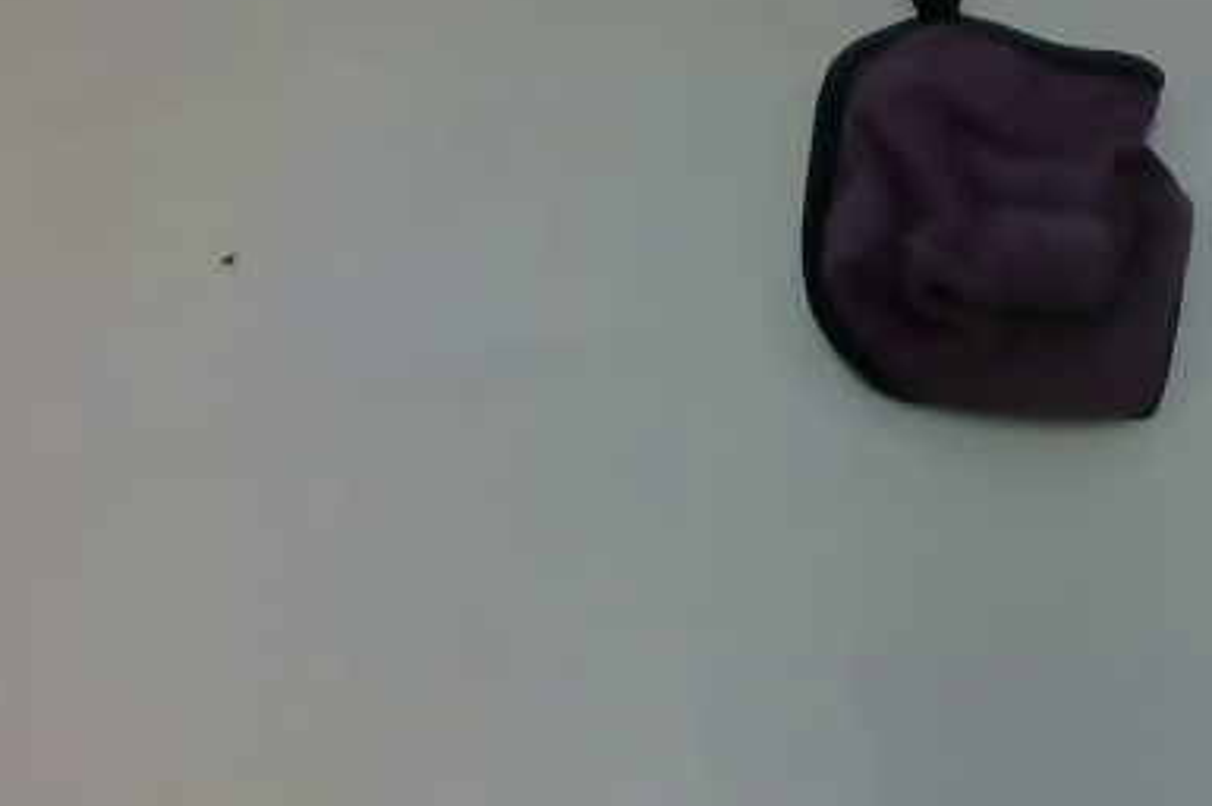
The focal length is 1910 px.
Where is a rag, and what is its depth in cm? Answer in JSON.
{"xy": [999, 237], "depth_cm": 55.7}
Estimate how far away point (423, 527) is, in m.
0.53
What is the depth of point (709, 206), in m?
0.60
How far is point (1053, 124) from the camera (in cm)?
58.9
